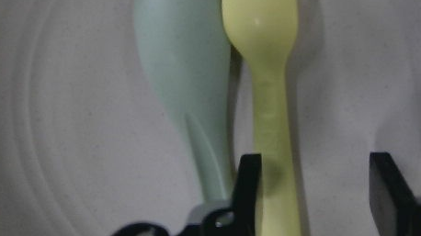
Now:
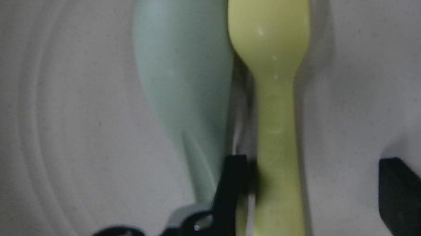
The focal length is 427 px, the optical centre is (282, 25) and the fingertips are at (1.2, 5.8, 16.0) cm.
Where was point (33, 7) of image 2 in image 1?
[25, 5]
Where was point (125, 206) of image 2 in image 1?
[116, 192]
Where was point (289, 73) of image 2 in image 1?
[280, 60]
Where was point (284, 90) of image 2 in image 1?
[276, 77]
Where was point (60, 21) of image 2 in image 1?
[51, 17]
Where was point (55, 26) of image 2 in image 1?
[47, 21]
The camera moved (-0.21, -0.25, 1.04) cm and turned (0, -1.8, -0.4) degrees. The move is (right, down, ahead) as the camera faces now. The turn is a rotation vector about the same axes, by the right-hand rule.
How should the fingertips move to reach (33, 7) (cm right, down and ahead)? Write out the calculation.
Match in image 1: (25, 5)
Lens distortion: small
Corrected for the turn = (25, 5) rotated by (0, 1.8, 0.4) degrees = (43, 4)
Disparity in x = 43 - 33 = 10 px
Pixels from centre = 43 - 282 = -239 px
Depth = (focal length · move right - pixels from centre · move ahead) / disparity = (427 · (-0.21) - (-239) · 1.04) / 10 = (-89.67 - (-248.56)) / 10 = 158.89 / 10 = 15.9 cm
Right of the camera = (x - centre x) · depth / focal length = (33 - 282) · 15.9 / 427 = -9.3 cm
Down from the camera = (y - centre y) · depth / focal length = (7 - 25) · 15.9 / 427 = -0.7 cm
From the fingertips = (right, down, depth) - fingertips = (-9.3, -0.7, 15.9) - (1.2, 5.8, 16.0) = (-10.5, -6.5, -0.1) cm
Would the fingertips close on that exact spot? no
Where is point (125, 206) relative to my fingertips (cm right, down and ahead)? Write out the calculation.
Match in image 1: (116, 192)
Lens distortion: small
Corrected for the turn = (116, 192) rotated by (0, 1.8, 0.4) degrees = (130, 189)
Disparity in y = 189 - 206 = -17 px
Pixels from centre = 189 - 25 = 164 px
Depth = (focal length · move down - pixels from centre · move ahead) / disparity = (427 · (-0.25) - 164 · 1.04) / (-17) = (-106.75 - 170.56) / (-17) = -277.31 / (-17) = 16.3 cm
Right of the camera = (x - centre x) · depth / focal length = (125 - 282) · 16.3 / 427 = -6.0 cm
Down from the camera = (y - centre y) · depth / focal length = (206 - 25) · 16.3 / 427 = 6.9 cm
From the fingertips = (right, down, depth) - fingertips = (-6.0, 6.9, 16.3) - (1.2, 5.8, 16.0) = (-7.2, 1.1, 0.3) cm
Would the fingertips close on that exact spot? no
